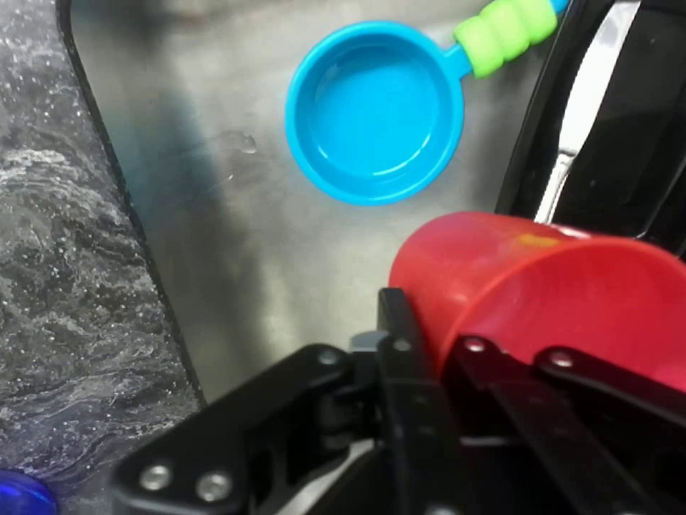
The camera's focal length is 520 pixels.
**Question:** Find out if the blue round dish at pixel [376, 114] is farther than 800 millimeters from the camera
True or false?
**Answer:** False.

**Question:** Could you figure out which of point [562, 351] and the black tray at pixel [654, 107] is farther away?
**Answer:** The black tray at pixel [654, 107].

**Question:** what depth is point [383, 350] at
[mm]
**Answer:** 125 millimeters.

